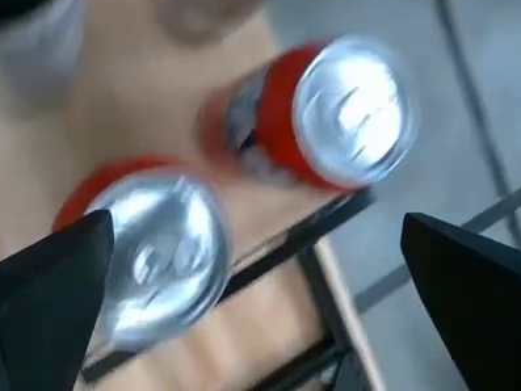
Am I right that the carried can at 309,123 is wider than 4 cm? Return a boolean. true
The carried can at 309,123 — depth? 15.8 cm
